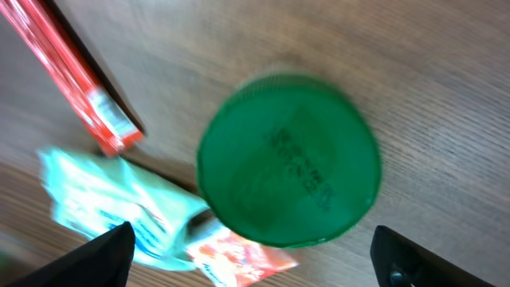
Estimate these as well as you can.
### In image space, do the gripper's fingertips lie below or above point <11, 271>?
above

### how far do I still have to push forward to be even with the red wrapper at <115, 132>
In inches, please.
3.7 in

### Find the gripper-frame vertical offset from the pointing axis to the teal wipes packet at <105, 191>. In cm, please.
3.5 cm down

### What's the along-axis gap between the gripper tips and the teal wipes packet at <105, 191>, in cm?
7.8 cm

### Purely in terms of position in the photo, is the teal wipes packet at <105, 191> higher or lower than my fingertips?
higher

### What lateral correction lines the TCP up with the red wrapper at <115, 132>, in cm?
9.6 cm left

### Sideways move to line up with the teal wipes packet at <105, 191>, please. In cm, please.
10.4 cm left

